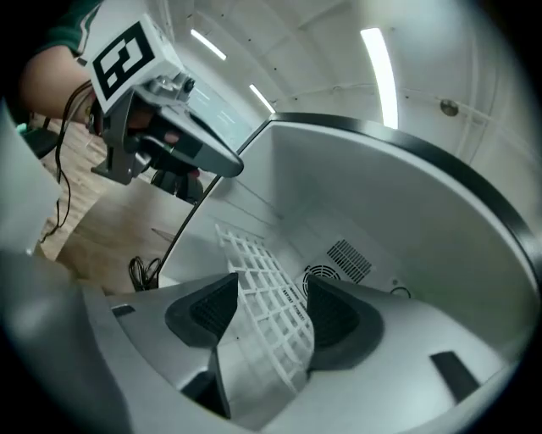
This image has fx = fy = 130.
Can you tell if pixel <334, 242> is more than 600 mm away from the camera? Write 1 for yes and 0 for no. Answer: 0
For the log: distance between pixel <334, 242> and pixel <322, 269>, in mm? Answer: 65
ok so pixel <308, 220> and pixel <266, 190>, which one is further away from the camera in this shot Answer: pixel <308, 220>
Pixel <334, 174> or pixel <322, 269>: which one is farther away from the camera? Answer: pixel <322, 269>
